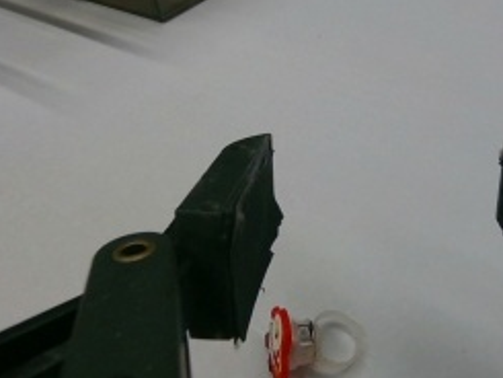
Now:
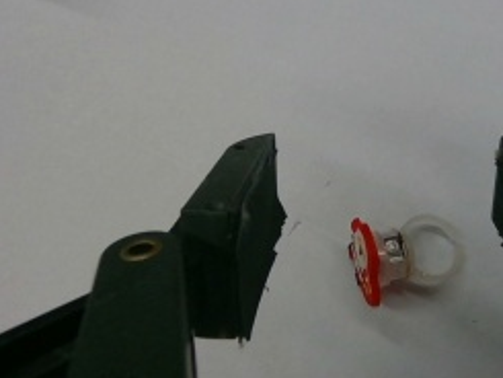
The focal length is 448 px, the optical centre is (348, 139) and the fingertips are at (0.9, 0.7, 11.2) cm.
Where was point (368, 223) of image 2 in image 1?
[287, 310]
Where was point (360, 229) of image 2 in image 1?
[279, 314]
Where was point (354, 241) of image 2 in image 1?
[271, 328]
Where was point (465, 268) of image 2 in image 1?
[363, 360]
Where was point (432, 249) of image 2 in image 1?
[336, 343]
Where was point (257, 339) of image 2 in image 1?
out of view
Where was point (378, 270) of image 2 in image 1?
[289, 352]
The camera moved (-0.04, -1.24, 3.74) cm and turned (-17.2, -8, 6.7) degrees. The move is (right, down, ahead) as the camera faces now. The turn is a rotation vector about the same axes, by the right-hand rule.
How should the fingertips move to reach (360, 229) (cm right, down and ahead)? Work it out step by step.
Match in image 1: (279, 314)
Lens distortion: small
Without the rotation = (279, 314) rotated by (17.2, 8, -6.7) degrees = (357, 173)
Disparity in y = 173 − 229 = -56 px
Pixels from centre = 173 − 139 = 34 px
Depth = (focal length × move down − pixels from centre × move ahead) ÷ disparity = (448 × (-1.24) − 34 × 3.74) ÷ (-56) = (-555.52 − 127.16) ÷ (-56) = -682.68 ÷ (-56) = 12.2 cm
Right of the camera = (x − centre x) × depth ÷ focal length = (360 − 348) × 12.2 ÷ 448 = 0.3 cm
Down from the camera = (y − centre y) × depth ÷ focal length = (229 − 139) × 12.2 ÷ 448 = 2.5 cm
From the fingertips = (right, down, depth) − fingertips = (0.3, 2.5, 12.2) − (0.9, 0.7, 11.2) = (-0.6, 1.8, 1.0) cm
Between the fingers? no
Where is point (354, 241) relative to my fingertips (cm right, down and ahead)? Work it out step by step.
Match in image 1: (271, 328)
Lens distortion: small
Without the rotation = (271, 328) rotated by (17.2, 8, -6.7) degrees = (351, 186)
Disparity in y = 186 − 241 = -55 px
Pixels from centre = 186 − 139 = 47 px
Depth = (focal length × move down − pixels from centre × move ahead) ÷ disparity = (448 × (-1.24) − 47 × 3.74) ÷ (-55) = (-555.52 − 175.78) ÷ (-55) = -731.3 ÷ (-55) = 13.3 cm
Right of the camera = (x − centre x) × depth ÷ focal length = (354 − 348) × 13.3 ÷ 448 = 0.2 cm
Down from the camera = (y − centre y) × depth ÷ focal length = (241 − 139) × 13.3 ÷ 448 = 3.0 cm
From the fingertips = (right, down, depth) − fingertips = (0.2, 3.0, 13.3) − (0.9, 0.7, 11.2) = (-0.7, 2.3, 2.1) cm
Between the fingers? no
